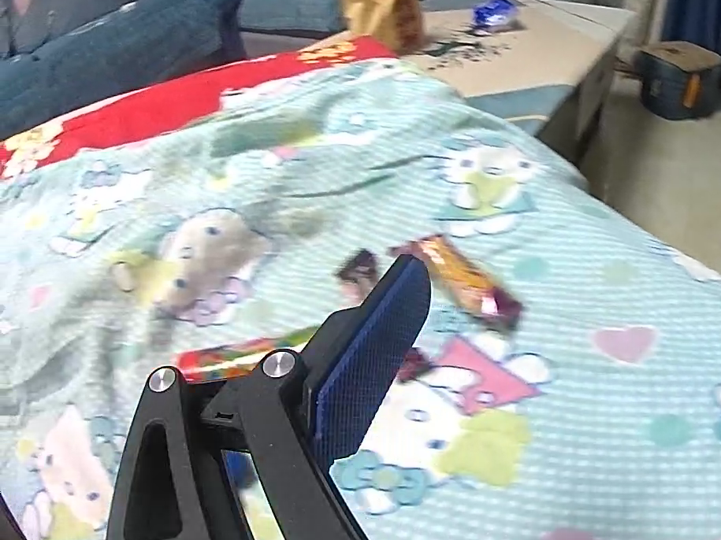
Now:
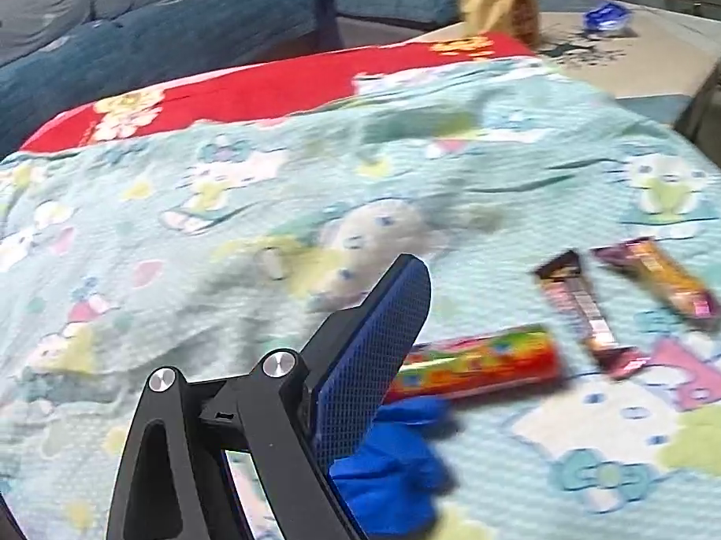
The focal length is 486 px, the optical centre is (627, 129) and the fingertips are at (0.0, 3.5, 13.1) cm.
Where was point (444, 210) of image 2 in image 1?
[266, 217]
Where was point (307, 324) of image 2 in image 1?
[150, 331]
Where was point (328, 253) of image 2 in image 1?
[166, 264]
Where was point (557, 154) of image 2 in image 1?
[378, 154]
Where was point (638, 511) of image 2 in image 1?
[410, 516]
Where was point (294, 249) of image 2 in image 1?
[139, 262]
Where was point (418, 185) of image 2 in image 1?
[242, 194]
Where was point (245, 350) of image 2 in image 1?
[101, 357]
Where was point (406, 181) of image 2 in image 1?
[238, 191]
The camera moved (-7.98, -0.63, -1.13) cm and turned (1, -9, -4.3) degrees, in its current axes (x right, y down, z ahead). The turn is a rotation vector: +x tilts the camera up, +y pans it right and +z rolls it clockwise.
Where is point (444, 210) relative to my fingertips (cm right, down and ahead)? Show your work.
Same point in image 1: (266, 217)
Lens distortion: too large to triangulate
Depth by eye ≈ 28.9 cm
Right of the camera ≈ -11.7 cm
Down from the camera ≈ 5.2 cm
Offset = (right, down, depth) − fingertips = (-11.7, 5.2, 28.9) − (0.0, 3.5, 13.1) = (-11.7, 1.7, 15.8) cm
Between the fingers? no
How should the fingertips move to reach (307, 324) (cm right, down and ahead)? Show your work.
Same point in image 1: (150, 331)
Lens distortion: too large to triangulate
Depth by eye ≈ 19.7 cm
Right of the camera ≈ -16.7 cm
Down from the camera ≈ 10.2 cm
Offset = (right, down, depth) − fingertips = (-16.7, 10.2, 19.7) − (0.0, 3.5, 13.1) = (-16.7, 6.7, 6.6) cm
Between the fingers? no
